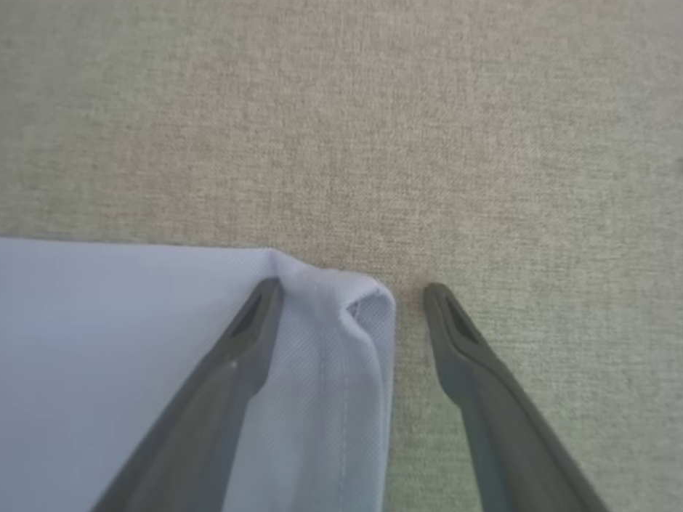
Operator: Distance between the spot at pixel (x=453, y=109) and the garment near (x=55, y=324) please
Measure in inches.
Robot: 5.1 in
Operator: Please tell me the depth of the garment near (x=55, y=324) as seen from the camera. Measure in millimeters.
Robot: It's roughly 96 mm from the lens.
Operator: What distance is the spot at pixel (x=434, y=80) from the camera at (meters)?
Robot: Looks like 0.110 m.
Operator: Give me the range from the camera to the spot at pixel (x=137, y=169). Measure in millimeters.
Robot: It's 101 mm away.
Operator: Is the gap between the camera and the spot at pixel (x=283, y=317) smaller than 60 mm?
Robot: no
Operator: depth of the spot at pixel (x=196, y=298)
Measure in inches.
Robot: Maybe 3.8 in.
